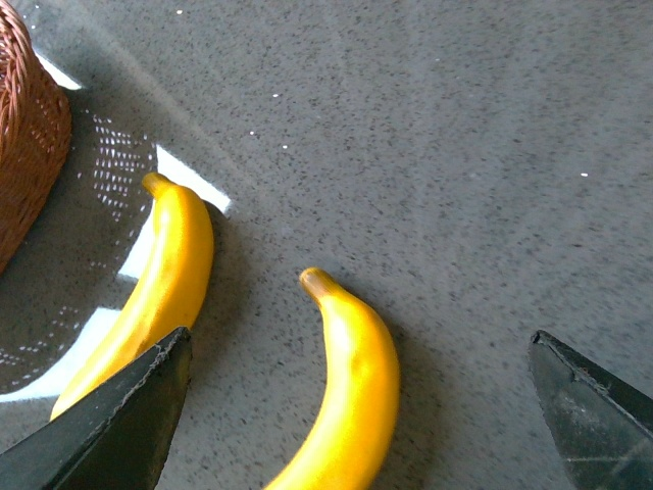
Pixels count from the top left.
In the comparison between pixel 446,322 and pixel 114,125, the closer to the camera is pixel 446,322.
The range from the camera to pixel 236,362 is 26.2 centimetres.
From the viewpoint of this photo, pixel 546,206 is 24.0 centimetres away.
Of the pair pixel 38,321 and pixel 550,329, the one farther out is pixel 38,321.
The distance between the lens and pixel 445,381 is 22.9 centimetres.
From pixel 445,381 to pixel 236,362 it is 13.0 centimetres.
